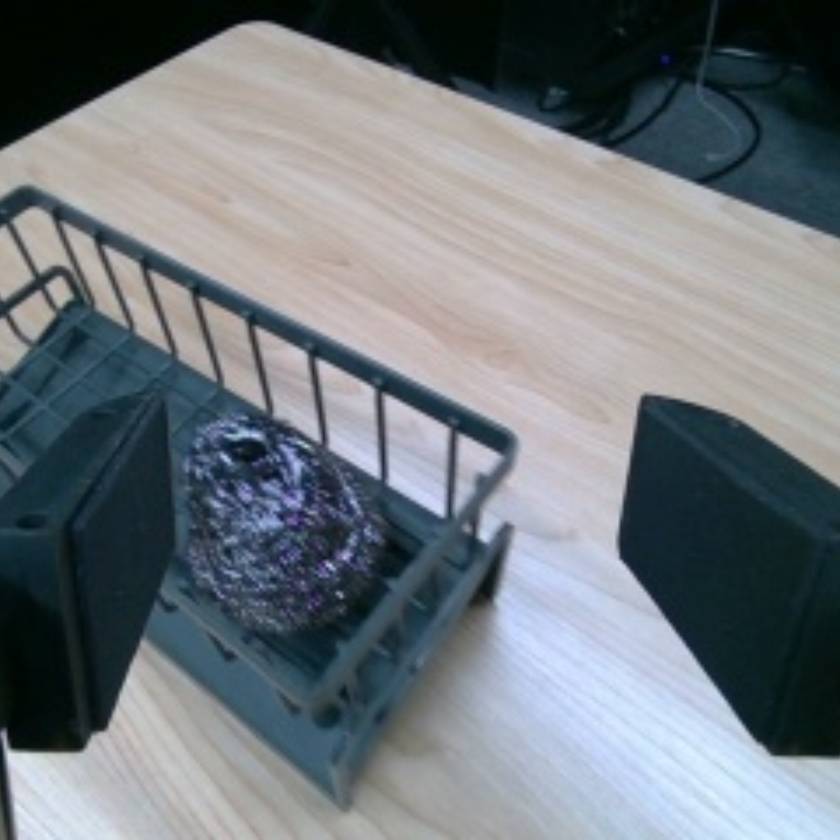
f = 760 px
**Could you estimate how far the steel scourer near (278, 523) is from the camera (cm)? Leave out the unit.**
20.4

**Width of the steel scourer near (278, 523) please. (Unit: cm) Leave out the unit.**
5.5

